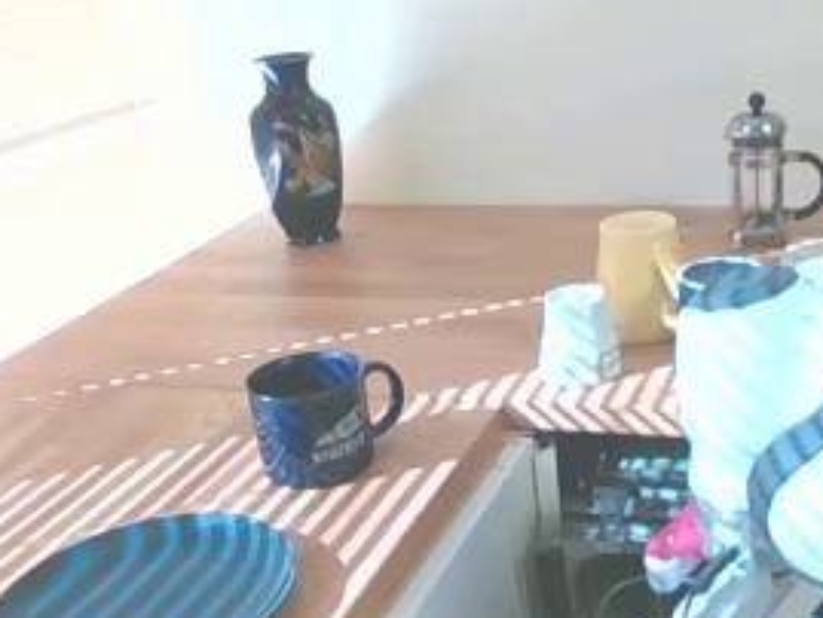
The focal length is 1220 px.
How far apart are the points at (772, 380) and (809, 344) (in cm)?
2.9
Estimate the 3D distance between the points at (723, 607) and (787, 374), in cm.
14.5
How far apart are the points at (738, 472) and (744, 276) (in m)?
0.116
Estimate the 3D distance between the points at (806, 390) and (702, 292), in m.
0.083
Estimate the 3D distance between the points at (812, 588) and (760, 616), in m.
0.065
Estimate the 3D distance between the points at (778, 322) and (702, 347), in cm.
4.5
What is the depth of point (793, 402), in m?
0.700
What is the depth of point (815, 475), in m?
0.603
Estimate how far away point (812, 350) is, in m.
0.691
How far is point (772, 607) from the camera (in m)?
0.770
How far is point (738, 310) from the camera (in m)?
0.680
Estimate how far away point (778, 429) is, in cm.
70.3
